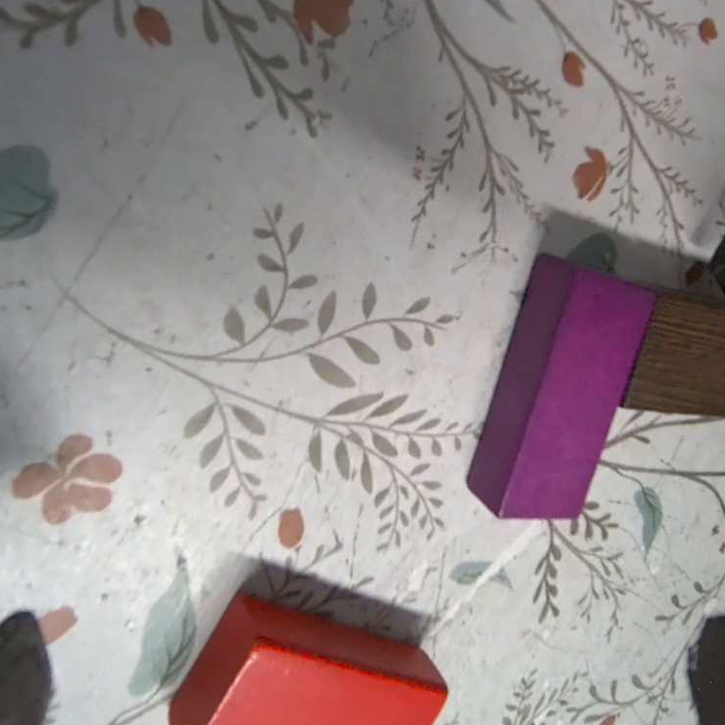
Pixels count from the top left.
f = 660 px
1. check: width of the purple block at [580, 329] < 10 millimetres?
No
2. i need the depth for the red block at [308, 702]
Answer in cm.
14.1
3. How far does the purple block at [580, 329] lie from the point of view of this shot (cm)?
15.0
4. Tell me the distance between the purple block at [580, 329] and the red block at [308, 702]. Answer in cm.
9.7
